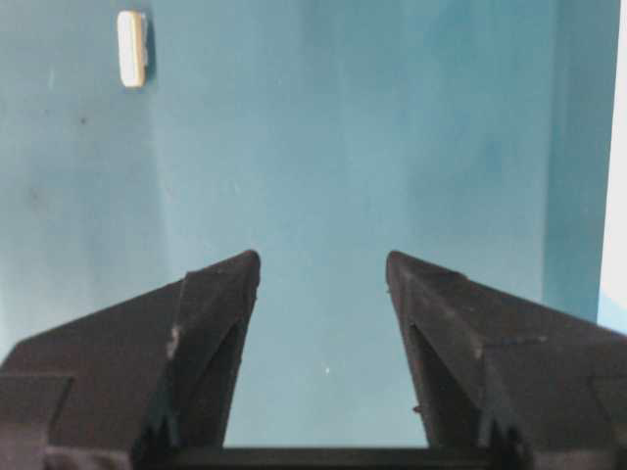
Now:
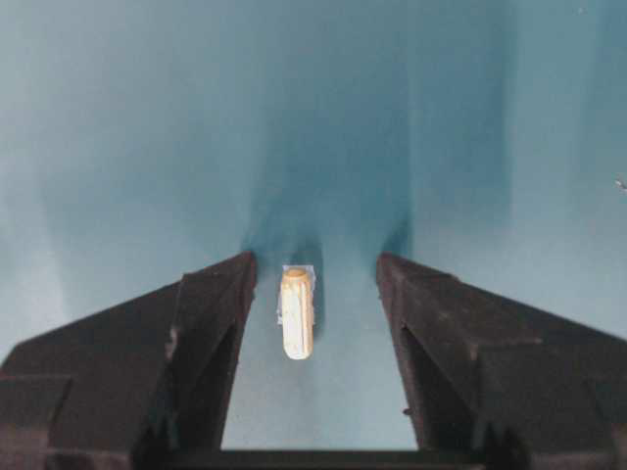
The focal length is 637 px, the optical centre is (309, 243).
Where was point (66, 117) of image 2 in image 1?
out of view
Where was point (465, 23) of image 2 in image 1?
out of view
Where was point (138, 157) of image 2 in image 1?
out of view
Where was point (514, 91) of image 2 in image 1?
out of view
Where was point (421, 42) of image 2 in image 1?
out of view
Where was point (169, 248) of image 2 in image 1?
[23, 34]
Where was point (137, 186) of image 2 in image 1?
out of view
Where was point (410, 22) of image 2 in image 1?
out of view
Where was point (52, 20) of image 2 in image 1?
out of view
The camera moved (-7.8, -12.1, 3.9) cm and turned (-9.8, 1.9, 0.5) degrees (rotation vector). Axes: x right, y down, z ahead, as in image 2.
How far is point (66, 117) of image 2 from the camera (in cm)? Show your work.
Same point in image 1: out of view, so can't triangulate
Depth ≈ 17.1 cm
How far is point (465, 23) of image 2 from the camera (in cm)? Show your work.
Same point in image 1: out of view, so can't triangulate
Depth ≈ 16.6 cm
